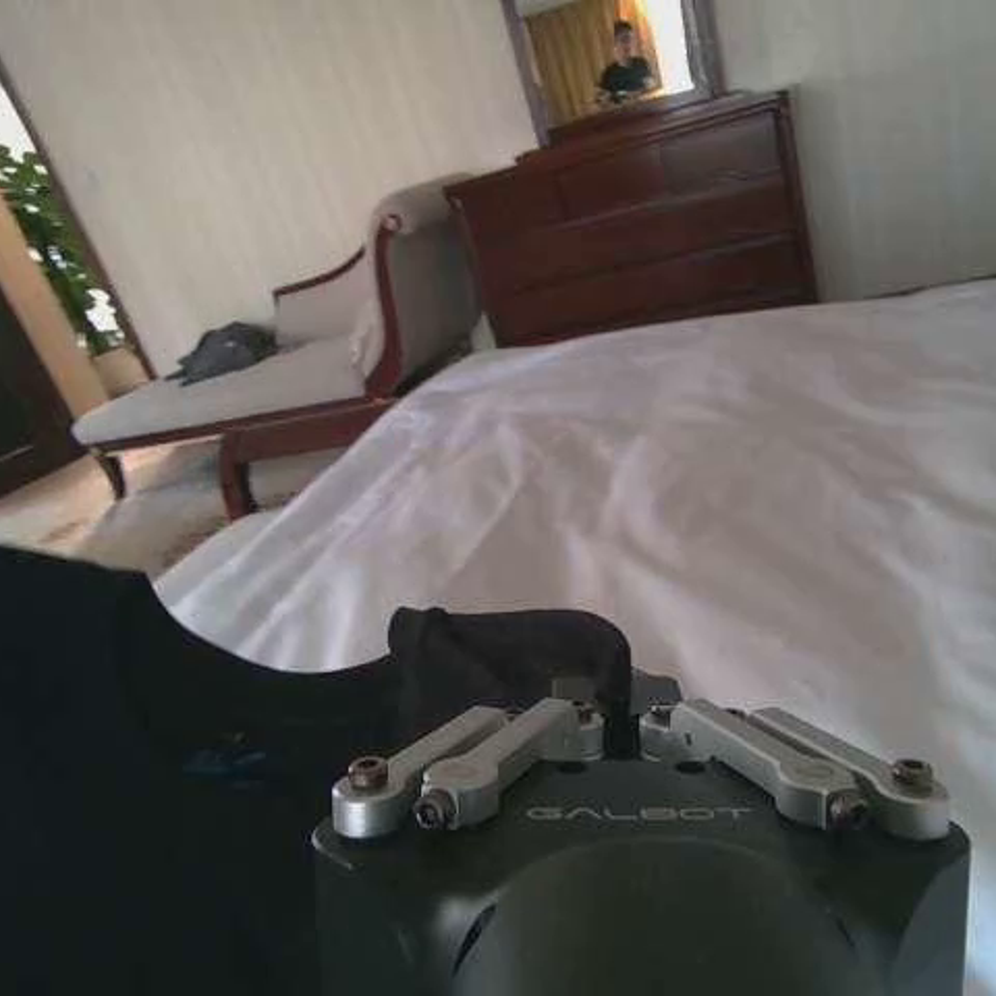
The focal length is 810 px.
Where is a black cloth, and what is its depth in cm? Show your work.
Location: (629, 77)
Edges: (599, 85), (649, 70)
Span in pixels = sqrt((649 - 599)**2 + (85 - 70)**2) = 52 px
Real span ~ 18.2 cm
Distance = focal length * real span / span in pixels = 810 * 18.2 / 52 = 283.5 cm
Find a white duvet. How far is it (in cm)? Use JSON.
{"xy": [934, 523], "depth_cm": 58.8}
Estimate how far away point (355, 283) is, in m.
3.420
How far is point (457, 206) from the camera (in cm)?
279.9
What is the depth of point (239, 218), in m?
3.571
